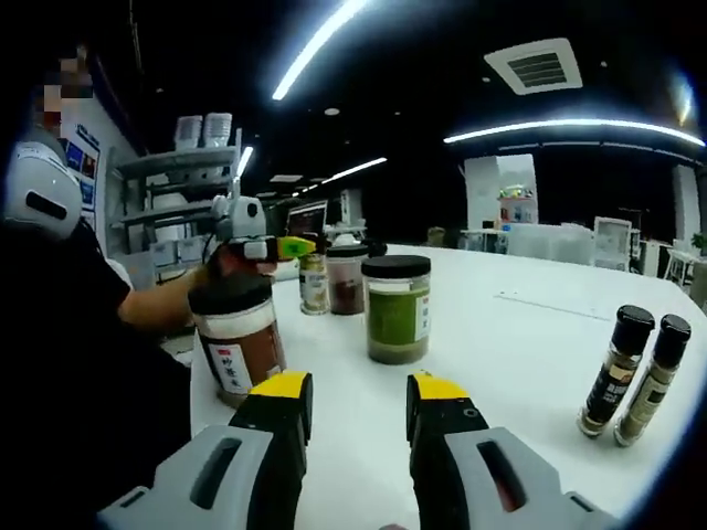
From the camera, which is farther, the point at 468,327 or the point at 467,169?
the point at 467,169

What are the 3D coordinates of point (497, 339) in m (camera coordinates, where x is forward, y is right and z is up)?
(0.279, 0.199, -0.104)

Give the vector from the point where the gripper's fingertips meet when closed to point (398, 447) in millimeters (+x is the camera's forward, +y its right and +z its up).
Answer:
(12, 20, -86)

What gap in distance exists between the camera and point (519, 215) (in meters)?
3.175

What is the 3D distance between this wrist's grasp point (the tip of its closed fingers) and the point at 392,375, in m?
0.131

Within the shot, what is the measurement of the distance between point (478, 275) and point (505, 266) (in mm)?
188

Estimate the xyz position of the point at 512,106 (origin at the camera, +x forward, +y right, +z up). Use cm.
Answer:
(207.8, 208.6, 217.9)

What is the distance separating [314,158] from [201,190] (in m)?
2.679

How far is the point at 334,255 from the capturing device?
43.0 cm

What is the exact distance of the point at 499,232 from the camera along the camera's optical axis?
9.973 feet

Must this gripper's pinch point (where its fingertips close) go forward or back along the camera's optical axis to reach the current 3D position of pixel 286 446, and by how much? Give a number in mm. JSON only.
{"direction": "back", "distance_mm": 67}

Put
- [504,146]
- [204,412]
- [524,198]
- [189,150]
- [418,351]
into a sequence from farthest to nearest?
[504,146] → [524,198] → [189,150] → [418,351] → [204,412]

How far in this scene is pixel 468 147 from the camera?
4.426m

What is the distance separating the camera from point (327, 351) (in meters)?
0.299

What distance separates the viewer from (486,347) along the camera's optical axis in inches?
10.49

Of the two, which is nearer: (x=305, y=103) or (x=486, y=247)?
(x=305, y=103)

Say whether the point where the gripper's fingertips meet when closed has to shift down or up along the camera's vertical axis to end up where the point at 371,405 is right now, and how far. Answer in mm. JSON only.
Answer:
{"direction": "down", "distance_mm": 77}

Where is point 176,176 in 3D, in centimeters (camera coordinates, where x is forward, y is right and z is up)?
(232.3, -253.1, 126.2)

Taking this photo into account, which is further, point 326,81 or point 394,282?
point 326,81

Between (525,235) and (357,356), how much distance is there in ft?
3.503

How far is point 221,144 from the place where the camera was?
1819 mm

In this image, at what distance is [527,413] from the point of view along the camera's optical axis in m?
0.139

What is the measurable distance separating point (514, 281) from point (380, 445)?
1.882ft

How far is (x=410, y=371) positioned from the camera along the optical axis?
243 millimetres

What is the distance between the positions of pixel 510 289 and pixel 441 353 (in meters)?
0.334

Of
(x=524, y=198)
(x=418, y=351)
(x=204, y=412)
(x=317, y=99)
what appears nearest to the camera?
(x=204, y=412)

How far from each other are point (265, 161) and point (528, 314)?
5317 mm
